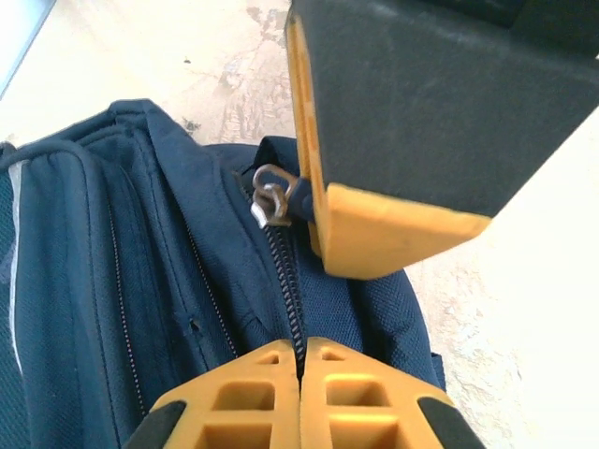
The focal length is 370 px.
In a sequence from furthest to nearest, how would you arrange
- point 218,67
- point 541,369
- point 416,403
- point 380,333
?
point 218,67, point 541,369, point 380,333, point 416,403

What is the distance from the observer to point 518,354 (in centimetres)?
18.1

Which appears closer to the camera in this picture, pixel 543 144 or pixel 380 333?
pixel 543 144

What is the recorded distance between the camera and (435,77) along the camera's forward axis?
0.06 meters

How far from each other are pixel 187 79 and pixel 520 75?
0.35 meters

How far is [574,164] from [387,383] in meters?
0.22

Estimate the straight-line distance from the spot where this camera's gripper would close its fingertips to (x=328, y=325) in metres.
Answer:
0.02

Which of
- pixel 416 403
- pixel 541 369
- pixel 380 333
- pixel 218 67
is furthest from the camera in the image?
pixel 218 67

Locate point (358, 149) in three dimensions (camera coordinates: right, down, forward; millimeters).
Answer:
(11, -13, 66)

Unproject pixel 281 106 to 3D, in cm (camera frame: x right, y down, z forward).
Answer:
(-1.2, -9.7, 30.6)

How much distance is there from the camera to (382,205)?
0.07 meters

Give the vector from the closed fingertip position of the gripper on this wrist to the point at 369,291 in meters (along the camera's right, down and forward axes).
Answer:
(0.022, -0.013, 0.017)

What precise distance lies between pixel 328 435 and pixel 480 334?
16.6 centimetres

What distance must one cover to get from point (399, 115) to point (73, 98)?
0.44m

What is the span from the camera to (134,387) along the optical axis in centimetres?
11.8

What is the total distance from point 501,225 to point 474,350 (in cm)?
7.5

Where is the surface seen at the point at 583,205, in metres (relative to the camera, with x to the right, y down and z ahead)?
(0.165, -0.010, 0.206)

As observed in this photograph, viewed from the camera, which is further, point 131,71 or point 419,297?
point 131,71

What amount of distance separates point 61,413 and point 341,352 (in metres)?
0.10

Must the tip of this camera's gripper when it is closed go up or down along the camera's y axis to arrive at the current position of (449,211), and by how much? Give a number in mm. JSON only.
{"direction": "up", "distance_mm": 36}

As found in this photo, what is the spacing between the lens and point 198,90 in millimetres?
343

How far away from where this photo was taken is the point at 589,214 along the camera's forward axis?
0.20 metres

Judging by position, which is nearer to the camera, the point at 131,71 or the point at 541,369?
the point at 541,369

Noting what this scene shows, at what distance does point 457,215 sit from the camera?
7.4cm

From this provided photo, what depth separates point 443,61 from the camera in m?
0.06

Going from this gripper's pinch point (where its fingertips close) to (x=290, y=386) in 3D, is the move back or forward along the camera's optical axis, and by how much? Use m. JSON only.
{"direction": "back", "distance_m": 0.027}

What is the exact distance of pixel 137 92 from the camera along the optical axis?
1.207 ft
